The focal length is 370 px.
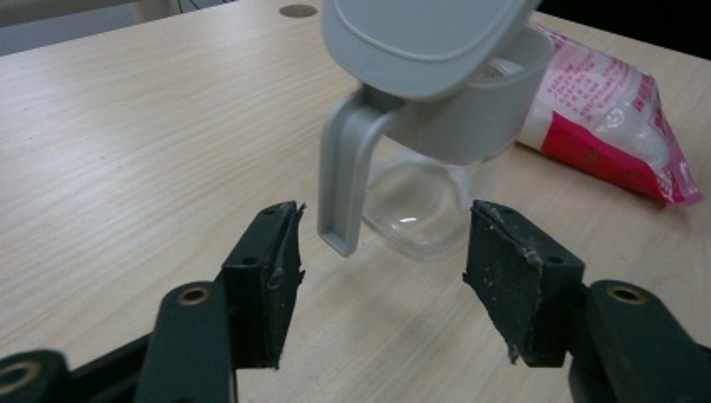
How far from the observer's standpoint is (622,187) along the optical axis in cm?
24.5

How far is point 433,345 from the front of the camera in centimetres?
16.6

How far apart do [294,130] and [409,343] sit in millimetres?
179

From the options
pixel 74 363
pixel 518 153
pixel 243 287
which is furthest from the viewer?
pixel 518 153

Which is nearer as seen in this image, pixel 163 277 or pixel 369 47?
pixel 369 47

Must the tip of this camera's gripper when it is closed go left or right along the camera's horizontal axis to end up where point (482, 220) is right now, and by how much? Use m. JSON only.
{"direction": "right", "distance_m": 0.024}

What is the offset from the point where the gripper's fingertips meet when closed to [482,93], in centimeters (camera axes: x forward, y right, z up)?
(1.6, 3.6, 4.6)

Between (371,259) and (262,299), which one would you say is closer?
(262,299)

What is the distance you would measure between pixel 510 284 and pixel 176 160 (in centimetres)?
23.3

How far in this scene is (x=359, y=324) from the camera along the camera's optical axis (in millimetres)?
171

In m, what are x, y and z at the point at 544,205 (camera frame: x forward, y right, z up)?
(0.233, 0.121, -0.002)

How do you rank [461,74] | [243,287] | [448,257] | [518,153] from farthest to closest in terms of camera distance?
[518,153] > [448,257] > [461,74] > [243,287]

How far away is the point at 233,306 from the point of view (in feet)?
0.236

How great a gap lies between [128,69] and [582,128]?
0.381 metres

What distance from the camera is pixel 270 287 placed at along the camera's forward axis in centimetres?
7.3

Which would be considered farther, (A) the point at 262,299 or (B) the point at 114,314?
(B) the point at 114,314

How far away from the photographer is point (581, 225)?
22.2 cm

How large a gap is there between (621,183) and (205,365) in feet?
0.914

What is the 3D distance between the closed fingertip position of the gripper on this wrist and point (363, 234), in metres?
0.097

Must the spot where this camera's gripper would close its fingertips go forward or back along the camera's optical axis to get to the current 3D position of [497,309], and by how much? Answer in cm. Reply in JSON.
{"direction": "back", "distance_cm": 2.4}

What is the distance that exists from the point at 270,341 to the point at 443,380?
109 mm

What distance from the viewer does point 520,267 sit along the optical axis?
3.10 inches

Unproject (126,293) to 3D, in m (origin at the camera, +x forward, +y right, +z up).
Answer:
(0.178, -0.113, -0.045)

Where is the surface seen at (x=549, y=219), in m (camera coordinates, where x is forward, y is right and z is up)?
(0.225, 0.120, -0.011)

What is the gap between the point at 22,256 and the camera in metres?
0.190

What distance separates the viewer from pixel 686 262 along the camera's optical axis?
20.6 centimetres

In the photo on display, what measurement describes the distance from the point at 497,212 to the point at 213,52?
362 mm
